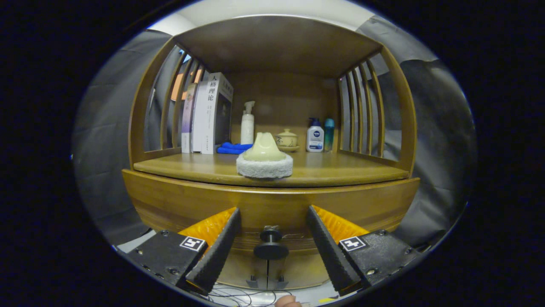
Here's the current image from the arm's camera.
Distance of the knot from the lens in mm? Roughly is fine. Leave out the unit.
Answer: Knot not visible
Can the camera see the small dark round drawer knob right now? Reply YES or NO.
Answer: YES
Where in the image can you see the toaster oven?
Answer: Toaster oven not found
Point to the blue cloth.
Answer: <233, 147>
